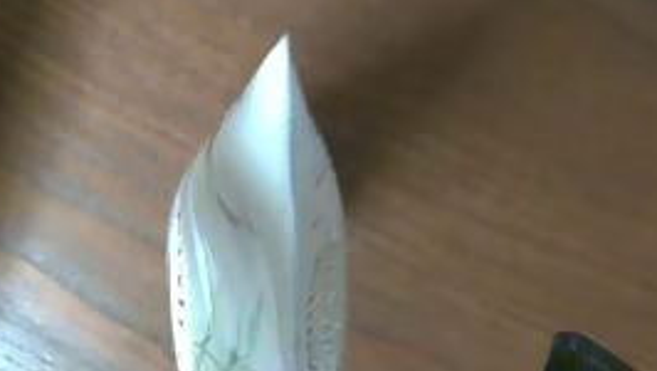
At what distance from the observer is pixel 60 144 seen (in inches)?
11.06

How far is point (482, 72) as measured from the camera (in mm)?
296

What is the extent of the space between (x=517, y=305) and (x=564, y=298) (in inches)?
0.67

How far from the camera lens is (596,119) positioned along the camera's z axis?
30.2 cm

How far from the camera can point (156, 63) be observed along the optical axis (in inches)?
11.14

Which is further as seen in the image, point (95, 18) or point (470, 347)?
point (470, 347)

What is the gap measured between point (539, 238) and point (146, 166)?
144 mm

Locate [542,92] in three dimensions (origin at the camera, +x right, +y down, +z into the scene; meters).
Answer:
(0.076, -0.034, 0.299)

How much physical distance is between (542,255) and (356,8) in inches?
4.37

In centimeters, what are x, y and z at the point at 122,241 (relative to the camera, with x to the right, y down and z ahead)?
(-7.5, 2.0, 28.6)

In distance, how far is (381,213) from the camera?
0.970ft

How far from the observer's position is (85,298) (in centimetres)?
28.6

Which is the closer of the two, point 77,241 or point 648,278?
point 77,241

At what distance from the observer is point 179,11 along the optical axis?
0.927 feet

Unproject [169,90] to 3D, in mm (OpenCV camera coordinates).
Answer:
(-58, -34, 284)

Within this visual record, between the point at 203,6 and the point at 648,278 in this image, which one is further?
the point at 648,278

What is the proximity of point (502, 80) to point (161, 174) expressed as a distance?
5.03 inches

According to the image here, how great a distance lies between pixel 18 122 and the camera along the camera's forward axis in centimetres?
27.9

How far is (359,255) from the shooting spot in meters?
0.296

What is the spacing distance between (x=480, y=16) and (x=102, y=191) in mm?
151

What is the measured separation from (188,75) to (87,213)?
6.2cm
